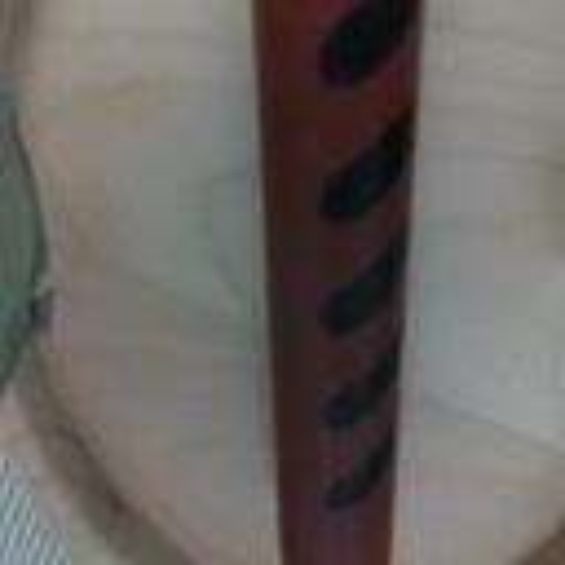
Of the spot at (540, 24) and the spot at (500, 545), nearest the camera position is the spot at (540, 24).
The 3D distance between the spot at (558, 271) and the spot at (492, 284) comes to 11 mm.
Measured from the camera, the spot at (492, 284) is 90 mm away.
